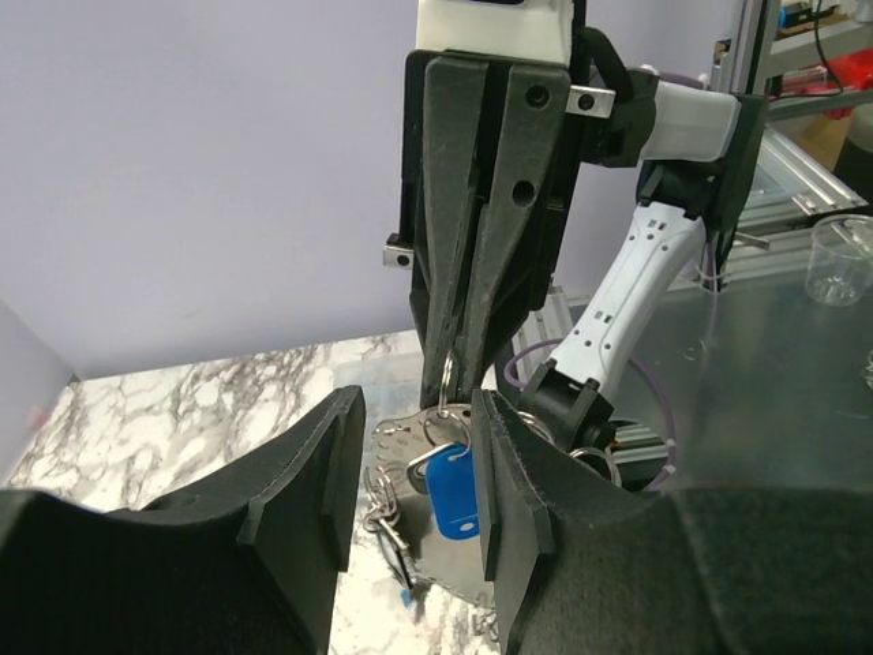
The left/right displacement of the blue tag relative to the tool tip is 10 mm right.
